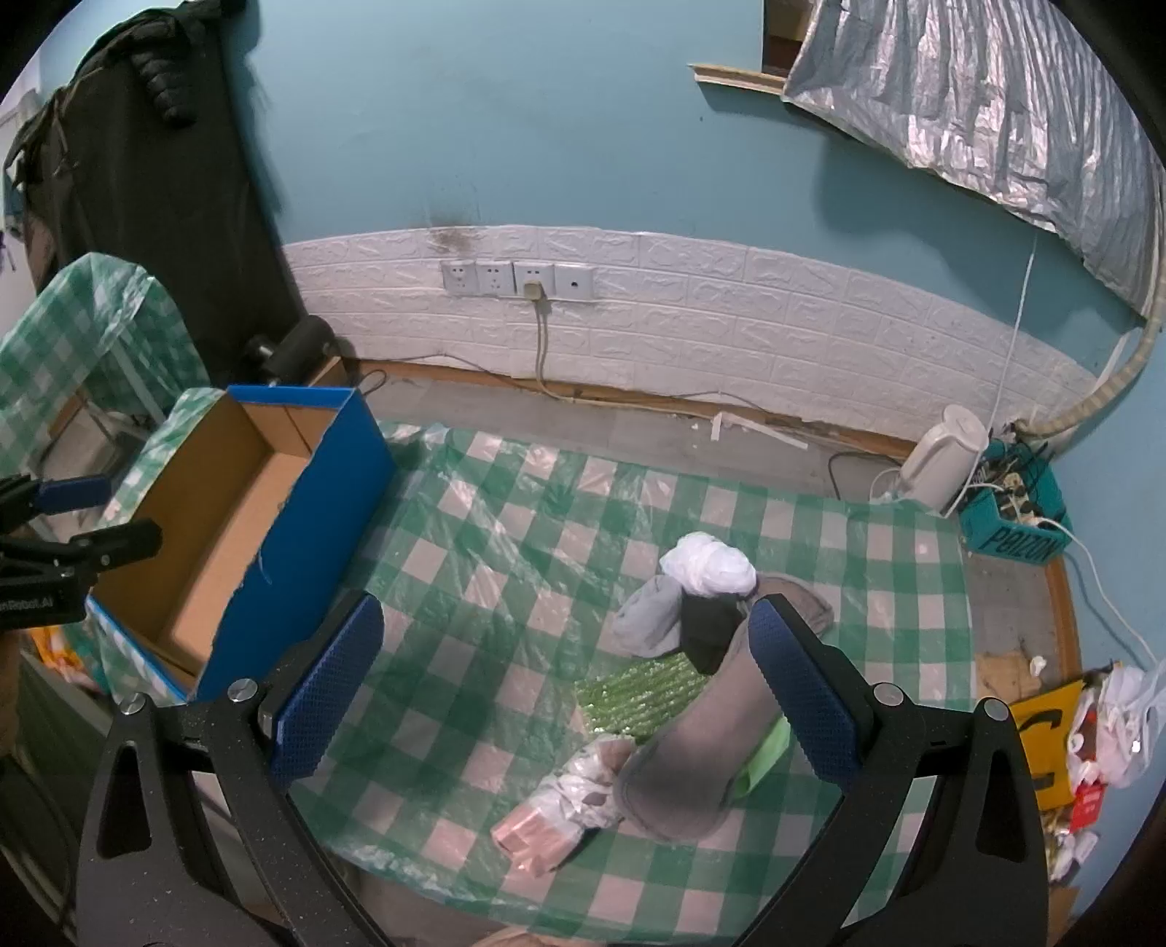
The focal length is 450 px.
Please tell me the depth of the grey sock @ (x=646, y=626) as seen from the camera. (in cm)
~31.5 cm
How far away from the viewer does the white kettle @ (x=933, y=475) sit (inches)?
~26.3 in
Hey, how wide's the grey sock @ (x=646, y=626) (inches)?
~1.9 in
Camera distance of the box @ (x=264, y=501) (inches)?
~17.8 in
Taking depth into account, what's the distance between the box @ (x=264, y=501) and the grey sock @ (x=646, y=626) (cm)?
~44.6 cm
